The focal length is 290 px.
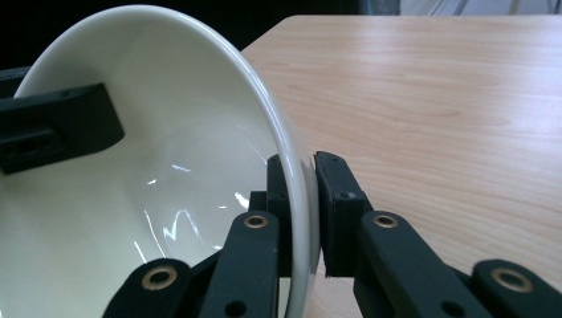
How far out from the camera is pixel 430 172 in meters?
0.254

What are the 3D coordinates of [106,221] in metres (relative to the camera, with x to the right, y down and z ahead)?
(-0.104, 0.038, 0.173)

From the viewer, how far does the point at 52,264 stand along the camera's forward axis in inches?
6.13

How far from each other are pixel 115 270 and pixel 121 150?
0.072 meters

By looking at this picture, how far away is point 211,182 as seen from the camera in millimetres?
171

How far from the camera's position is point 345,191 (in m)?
0.079

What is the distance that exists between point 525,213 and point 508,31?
0.305m

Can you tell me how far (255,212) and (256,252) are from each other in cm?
1.5

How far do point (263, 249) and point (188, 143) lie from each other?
125 mm

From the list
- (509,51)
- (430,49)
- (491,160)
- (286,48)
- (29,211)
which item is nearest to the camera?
(29,211)

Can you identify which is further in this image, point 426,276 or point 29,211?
point 29,211

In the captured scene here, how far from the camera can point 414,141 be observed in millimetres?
284

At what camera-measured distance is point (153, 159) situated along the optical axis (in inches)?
7.00

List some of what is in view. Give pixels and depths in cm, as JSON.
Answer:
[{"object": "bowl", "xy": [131, 164], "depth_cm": 17.7}]

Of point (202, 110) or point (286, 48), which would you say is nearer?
point (202, 110)

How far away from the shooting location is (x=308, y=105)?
0.367 metres

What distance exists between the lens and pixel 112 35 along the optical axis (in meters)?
0.115

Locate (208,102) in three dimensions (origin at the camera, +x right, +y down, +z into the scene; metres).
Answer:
(-0.040, -0.032, 0.161)
